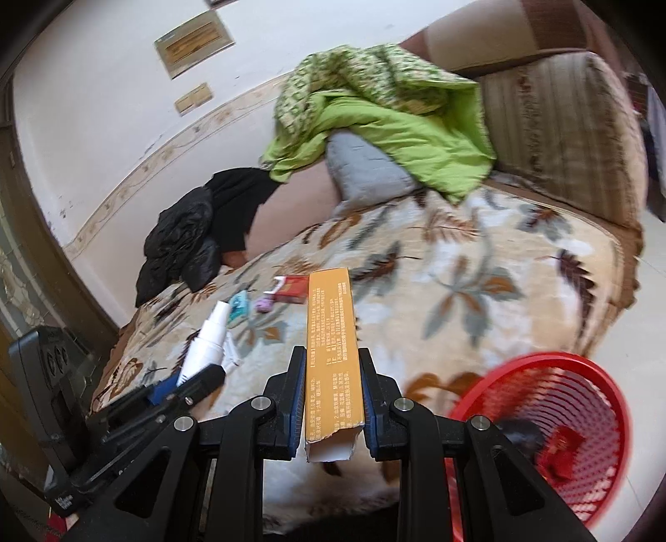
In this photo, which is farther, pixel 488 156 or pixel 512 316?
pixel 488 156

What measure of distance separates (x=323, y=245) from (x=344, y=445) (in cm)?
58.4

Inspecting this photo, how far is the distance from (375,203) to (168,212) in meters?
0.807

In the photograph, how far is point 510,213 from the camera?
0.399 metres

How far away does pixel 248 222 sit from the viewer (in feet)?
2.680

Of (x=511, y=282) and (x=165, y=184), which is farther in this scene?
(x=165, y=184)

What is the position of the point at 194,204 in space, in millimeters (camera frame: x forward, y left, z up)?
(784, 475, 295)

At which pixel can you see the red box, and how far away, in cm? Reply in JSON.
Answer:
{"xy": [293, 289], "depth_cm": 49.0}

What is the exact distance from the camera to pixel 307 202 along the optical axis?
815 mm

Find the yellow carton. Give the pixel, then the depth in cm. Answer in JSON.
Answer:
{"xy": [333, 355], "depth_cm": 10.7}

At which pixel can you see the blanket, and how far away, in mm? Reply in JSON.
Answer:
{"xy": [478, 292], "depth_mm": 299}

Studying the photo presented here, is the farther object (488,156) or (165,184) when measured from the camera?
(165,184)

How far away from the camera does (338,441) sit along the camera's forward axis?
0.279ft

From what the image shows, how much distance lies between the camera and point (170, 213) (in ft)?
2.723

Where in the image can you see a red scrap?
[559, 452]

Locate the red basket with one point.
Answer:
(583, 437)

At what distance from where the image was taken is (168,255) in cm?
79.0

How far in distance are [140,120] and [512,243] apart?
1.414 metres

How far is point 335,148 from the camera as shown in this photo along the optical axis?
73.0 cm

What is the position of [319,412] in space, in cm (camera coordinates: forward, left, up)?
(8.7, 0.3, -4.6)

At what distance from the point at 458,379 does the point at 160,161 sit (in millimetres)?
1275

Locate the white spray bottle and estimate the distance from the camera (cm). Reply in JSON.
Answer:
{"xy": [207, 343], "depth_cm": 17.9}

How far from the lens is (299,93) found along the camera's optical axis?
68.7 cm
